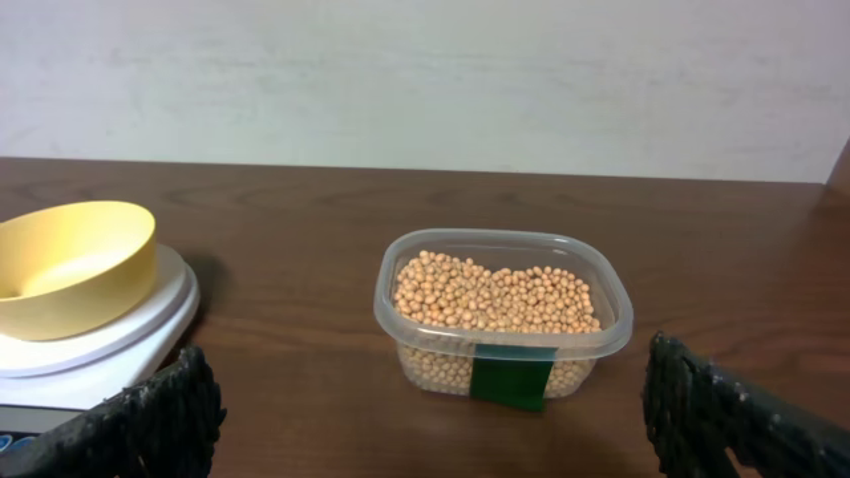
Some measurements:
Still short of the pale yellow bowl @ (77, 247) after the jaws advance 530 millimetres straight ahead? no
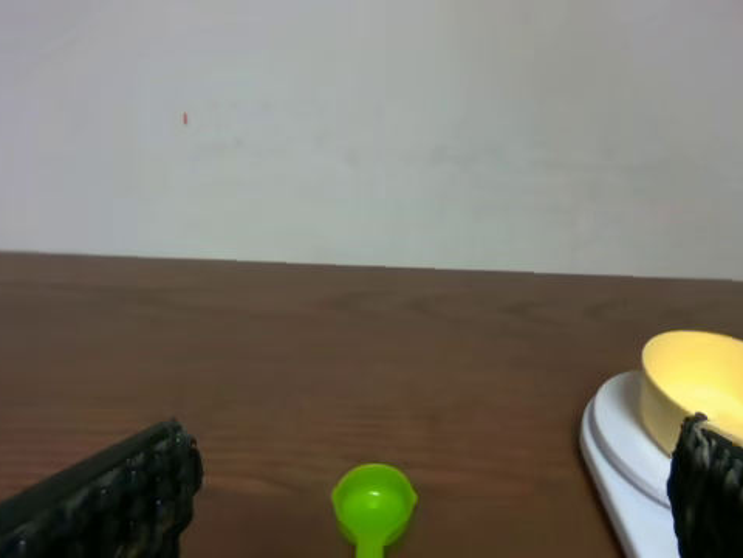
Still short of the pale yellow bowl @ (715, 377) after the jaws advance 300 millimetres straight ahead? no
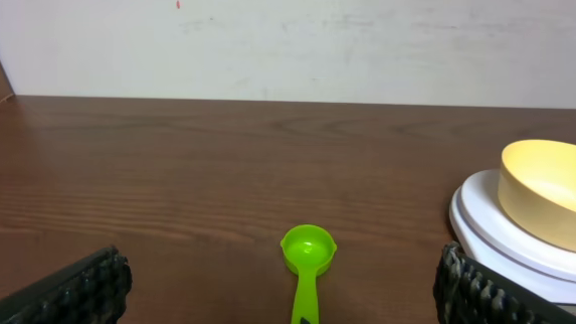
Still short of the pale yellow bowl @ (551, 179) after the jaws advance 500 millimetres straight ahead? no
